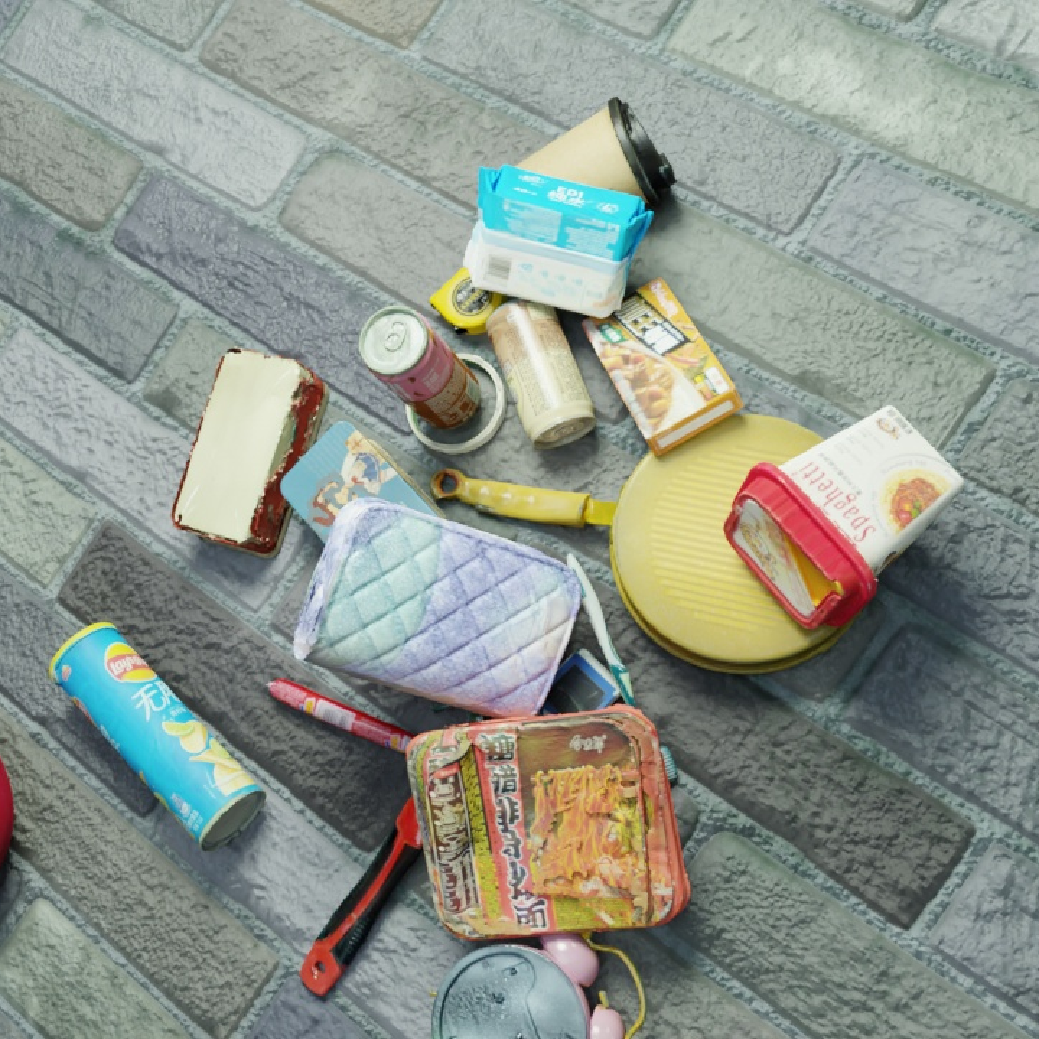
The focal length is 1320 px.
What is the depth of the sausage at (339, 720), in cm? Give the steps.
Endpoints: (267, 685), (408, 744)
True size ~ 12.6 cm
Apparent size = sqrt((408 - 267)**2 + (744 - 685)**2) = 153 px
Distance = focal length * true size / apparent size = 1320 * 12.6 / 153 = 108.7 cm
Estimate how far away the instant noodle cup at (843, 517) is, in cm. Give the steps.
Endpoints: (918, 431), (763, 587)
True size ~ 15.2 cm
Apparent size = sqrt((918 - 763)**2 + (587 - 431)**2) = 220 px
Distance = focal length * true size / apparent size = 1320 * 15.2 / 220 = 91.2 cm
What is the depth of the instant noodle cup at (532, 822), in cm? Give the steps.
Endpoints: (422, 845), (675, 807)
True size ~ 18.8 cm
Apparent size = sqrt((675 - 422)**2 + (845 - 807)**2) = 256 px
Distance = focal length * true size / apparent size = 1320 * 18.8 / 256 = 96.9 cm
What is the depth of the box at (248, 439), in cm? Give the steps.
Endpoints: (282, 356), (222, 544)
True size ~ 17.1 cm
Apparent size = sqrt((282 - 222)**2 + (544 - 356)**2) = 197 px
Distance = focal length * true size / apparent size = 1320 * 17.1 / 197 = 114.6 cm
